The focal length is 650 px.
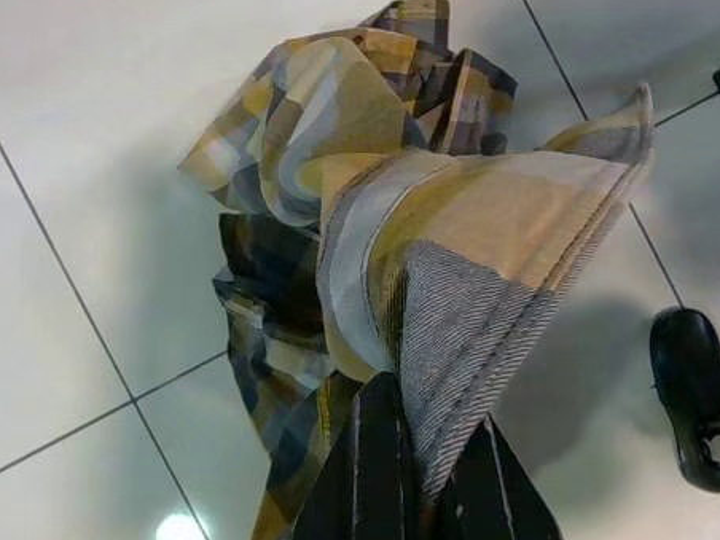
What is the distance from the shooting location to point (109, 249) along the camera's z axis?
733 millimetres

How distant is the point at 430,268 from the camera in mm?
88

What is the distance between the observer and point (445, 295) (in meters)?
0.082

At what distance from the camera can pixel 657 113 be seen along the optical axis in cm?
68.6

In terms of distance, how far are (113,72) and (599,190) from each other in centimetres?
73.9

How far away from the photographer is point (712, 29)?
0.684 meters

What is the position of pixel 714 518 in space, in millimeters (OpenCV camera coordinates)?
(380, 266, 663)

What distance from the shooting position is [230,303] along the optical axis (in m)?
0.686

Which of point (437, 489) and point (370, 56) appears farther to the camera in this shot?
point (370, 56)

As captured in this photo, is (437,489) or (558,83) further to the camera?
(558,83)

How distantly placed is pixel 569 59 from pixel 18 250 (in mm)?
645

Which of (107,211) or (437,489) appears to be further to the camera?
(107,211)

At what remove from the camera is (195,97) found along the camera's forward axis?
722 millimetres

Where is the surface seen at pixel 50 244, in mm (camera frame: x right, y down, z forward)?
(-349, -28, 735)

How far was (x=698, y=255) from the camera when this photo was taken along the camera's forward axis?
67.6 centimetres

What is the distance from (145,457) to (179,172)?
1.066ft

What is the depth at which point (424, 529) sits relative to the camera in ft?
0.231

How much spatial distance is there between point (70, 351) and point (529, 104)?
579 mm

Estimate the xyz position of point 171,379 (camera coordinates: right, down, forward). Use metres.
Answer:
(-0.213, 0.125, 0.727)

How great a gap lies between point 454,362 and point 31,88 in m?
0.790

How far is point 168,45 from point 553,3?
418 millimetres
